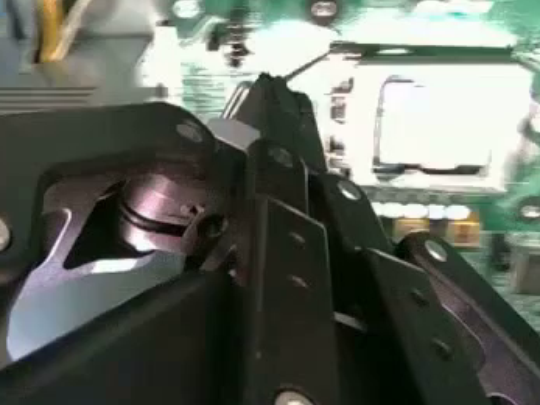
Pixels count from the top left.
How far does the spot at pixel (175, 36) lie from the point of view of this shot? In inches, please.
8.0 inches

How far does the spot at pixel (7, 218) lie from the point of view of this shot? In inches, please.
2.9 inches

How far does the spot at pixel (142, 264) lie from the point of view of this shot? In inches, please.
4.3 inches

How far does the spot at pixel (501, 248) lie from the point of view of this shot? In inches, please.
9.5 inches

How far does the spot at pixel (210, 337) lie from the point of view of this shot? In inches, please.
3.1 inches

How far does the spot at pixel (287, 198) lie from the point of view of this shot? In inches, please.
4.3 inches

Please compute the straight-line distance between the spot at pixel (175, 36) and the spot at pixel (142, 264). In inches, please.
4.5 inches

